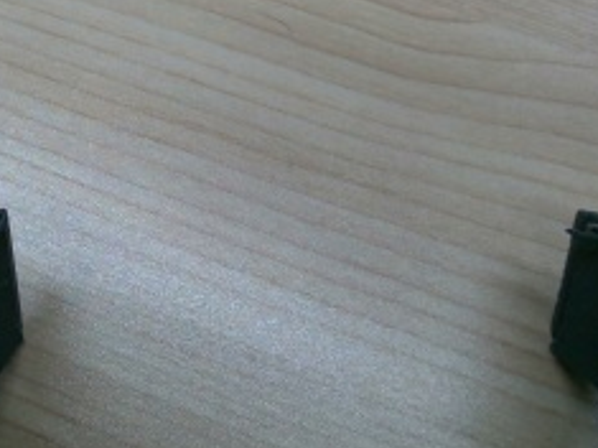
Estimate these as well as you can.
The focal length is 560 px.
What's the distance to point x=405, y=428 from the camera position?
=> 94 mm
depth from camera for point x=248, y=406
=> 93 mm
How much distance separates the camera from point x=281, y=260?
=> 103 mm
Please tell me the depth of point x=393, y=286 as seen from the camera.
=> 103 mm
